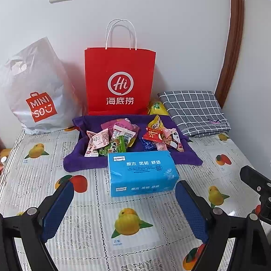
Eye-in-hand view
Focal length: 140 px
**I need the width of the blue tissue pack near (142, 172). Answer in mm. Just the number.**
99

**Quick one: depth of the blue tissue pack near (142, 172)? Answer in mm. Just the number.**
296

**How far does the purple cloth tray near (80, 160) sit from the white Miniso plastic bag near (36, 91)? Answer in mm. Just the number.**
251

